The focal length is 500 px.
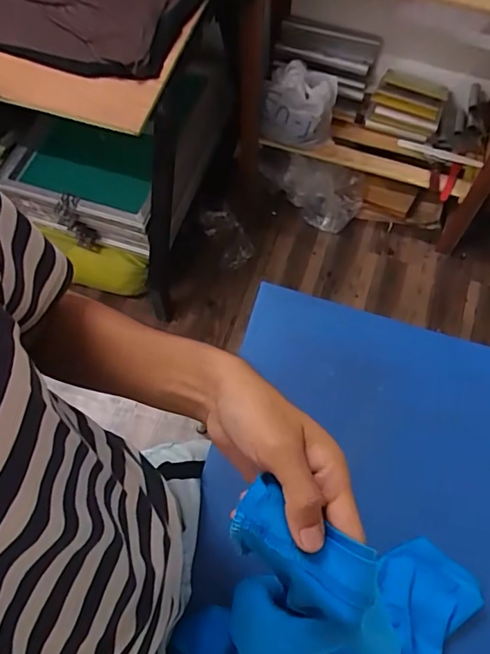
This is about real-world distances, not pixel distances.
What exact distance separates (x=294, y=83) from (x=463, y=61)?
568 millimetres

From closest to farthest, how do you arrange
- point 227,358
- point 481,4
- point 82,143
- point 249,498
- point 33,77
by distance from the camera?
point 249,498 → point 227,358 → point 33,77 → point 481,4 → point 82,143

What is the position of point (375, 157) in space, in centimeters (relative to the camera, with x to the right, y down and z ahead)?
(43.3, -54.8, 173.8)

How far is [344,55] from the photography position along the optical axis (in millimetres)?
1709

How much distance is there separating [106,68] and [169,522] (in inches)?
37.14

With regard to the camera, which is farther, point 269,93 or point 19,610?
point 269,93

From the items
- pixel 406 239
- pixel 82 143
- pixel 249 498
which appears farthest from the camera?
pixel 406 239

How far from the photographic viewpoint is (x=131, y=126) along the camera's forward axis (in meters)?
0.99

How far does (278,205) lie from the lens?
1.91 metres

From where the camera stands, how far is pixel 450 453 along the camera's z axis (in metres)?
0.81

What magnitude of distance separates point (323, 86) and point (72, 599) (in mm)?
1553

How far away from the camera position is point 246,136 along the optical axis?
178.5cm

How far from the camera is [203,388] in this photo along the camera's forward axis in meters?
0.33

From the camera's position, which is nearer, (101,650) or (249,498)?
(249,498)

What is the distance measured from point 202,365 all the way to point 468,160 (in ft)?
5.41

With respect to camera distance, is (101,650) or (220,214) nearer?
(101,650)

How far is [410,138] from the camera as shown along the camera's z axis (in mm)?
1715

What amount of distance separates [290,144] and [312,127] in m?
0.09

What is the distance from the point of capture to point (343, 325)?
32.31 inches

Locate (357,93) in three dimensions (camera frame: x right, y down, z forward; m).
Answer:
(0.374, -0.760, 1.767)

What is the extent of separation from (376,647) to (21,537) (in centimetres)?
45.1

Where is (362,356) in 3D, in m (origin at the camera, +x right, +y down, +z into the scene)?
(0.196, 0.052, 0.832)

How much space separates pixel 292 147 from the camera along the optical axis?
1.69 m
